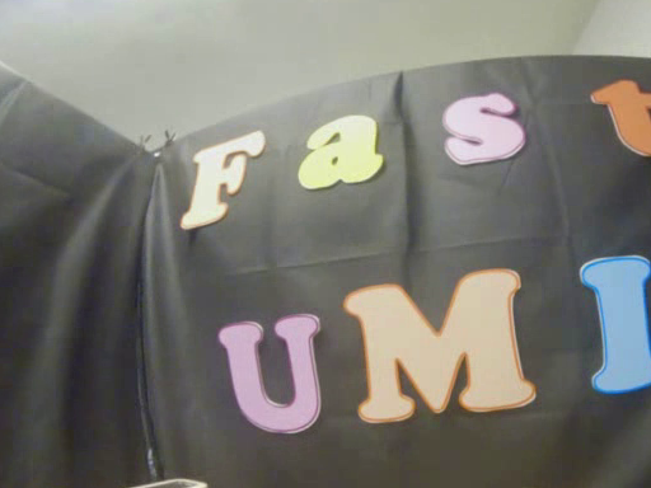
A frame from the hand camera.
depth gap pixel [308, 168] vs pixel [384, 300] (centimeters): 23.4
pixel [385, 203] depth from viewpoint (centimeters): 97.2
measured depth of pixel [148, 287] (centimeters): 116.2
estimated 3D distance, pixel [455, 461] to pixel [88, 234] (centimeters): 117.8
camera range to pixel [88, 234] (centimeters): 107.1
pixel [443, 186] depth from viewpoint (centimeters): 95.0
